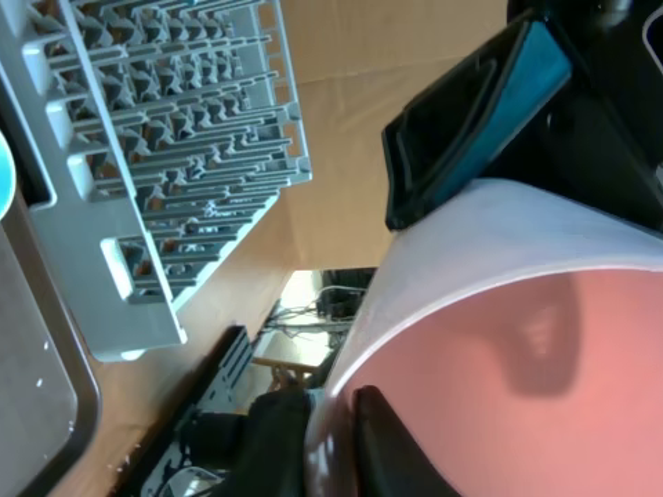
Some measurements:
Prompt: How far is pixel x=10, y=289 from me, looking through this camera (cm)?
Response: ~34.3 cm.

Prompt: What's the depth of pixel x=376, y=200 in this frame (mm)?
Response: ~941 mm.

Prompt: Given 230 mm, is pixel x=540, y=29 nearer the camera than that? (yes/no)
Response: Yes.

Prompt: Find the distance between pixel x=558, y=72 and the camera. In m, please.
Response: ~0.141 m.

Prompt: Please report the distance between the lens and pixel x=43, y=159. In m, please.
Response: ~0.334 m.

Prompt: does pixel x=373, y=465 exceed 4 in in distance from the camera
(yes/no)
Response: No.

